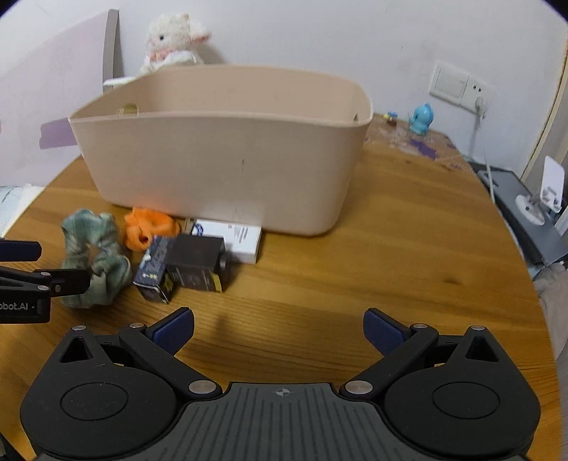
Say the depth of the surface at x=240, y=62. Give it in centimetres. 49.5 centimetres or so.
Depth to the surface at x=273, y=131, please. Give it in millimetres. It's 158 millimetres away.
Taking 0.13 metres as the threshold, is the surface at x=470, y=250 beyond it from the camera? Yep.
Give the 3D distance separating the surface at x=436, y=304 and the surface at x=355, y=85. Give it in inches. Straight line: 10.1 inches.
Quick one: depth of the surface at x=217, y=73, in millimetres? Close to 299 millimetres.
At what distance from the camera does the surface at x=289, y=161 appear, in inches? That's 7.0 inches.
